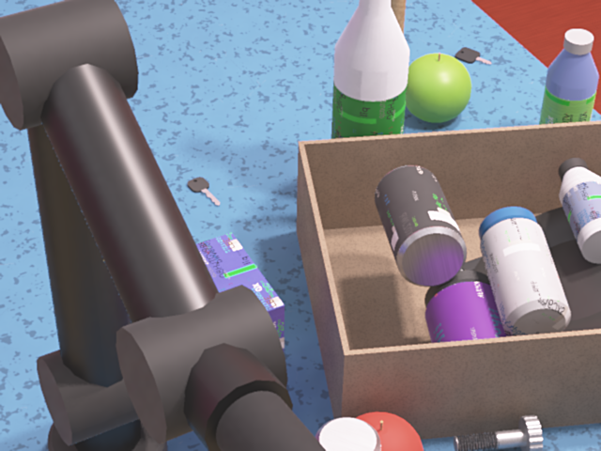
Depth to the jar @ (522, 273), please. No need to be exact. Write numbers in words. One hundred thirty centimetres.
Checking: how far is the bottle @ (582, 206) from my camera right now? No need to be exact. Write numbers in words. One hundred forty-two centimetres.
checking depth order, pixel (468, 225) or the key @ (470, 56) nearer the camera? Pixel (468, 225).
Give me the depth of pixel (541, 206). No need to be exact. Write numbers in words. One hundred fifty-six centimetres.
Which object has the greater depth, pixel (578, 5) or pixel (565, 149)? Pixel (578, 5).
